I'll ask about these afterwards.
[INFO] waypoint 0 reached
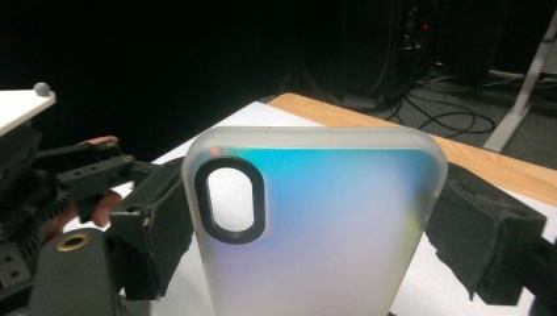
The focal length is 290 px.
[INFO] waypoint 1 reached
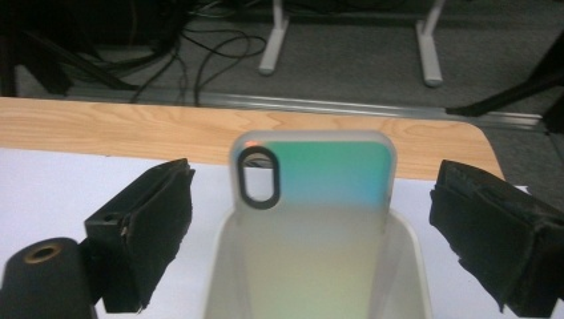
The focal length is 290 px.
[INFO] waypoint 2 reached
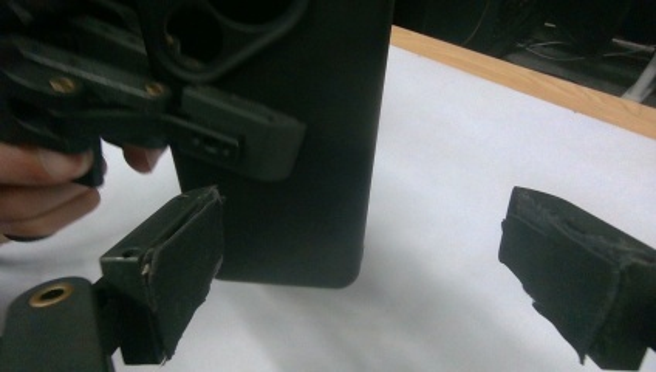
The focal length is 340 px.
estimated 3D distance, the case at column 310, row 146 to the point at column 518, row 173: 9 inches
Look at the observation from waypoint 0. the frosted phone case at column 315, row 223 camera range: 3 inches
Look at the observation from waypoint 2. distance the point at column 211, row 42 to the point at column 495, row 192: 10 inches
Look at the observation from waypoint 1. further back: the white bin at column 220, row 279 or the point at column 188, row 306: the point at column 188, row 306
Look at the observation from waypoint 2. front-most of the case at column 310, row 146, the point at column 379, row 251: the case at column 310, row 146
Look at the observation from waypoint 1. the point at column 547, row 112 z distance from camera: 44 inches
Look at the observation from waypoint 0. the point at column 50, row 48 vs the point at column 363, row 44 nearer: the point at column 50, row 48
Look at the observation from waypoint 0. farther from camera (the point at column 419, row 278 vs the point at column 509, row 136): the point at column 509, row 136
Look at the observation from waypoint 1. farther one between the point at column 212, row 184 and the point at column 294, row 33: the point at column 294, row 33
